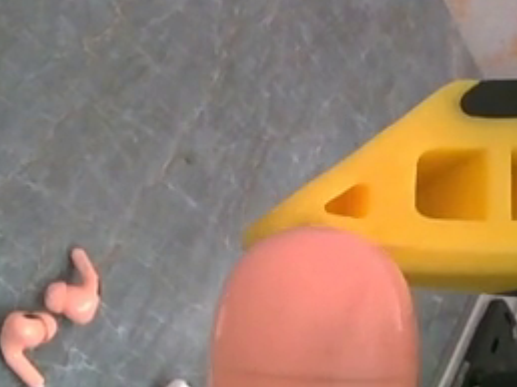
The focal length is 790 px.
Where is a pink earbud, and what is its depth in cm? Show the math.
Pixel: (73, 301)
Endpoints: (60, 316), (93, 268)
Apparent size = sqrt((93 - 60)**2 + (316 - 268)**2) = 58 px
Real size ~ 2.4 cm
Depth = focal length * real size / apparent size = 790 * 2.4 / 58 = 32.7 cm
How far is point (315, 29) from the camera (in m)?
0.53
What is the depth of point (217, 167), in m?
0.42
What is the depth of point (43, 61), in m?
0.36
